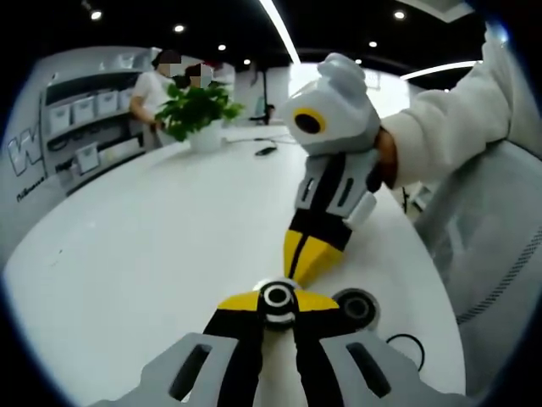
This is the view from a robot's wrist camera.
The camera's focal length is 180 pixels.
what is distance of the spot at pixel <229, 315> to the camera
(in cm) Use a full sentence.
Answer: Along the camera's viewing axis, the spot at pixel <229, 315> is 7.4 centimetres out.
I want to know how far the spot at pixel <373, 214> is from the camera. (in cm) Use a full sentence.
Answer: The distance between the lens and the spot at pixel <373, 214> is 24.7 centimetres.
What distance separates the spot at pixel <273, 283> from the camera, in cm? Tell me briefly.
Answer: The depth of the spot at pixel <273, 283> is 13.3 centimetres.
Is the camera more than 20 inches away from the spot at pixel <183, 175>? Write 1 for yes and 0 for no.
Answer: 0
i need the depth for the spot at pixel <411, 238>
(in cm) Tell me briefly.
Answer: The spot at pixel <411, 238> sits 19.1 centimetres from the camera.
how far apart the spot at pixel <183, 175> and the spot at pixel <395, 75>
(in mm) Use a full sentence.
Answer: The spot at pixel <183, 175> and the spot at pixel <395, 75> sit about 5648 millimetres from each other.
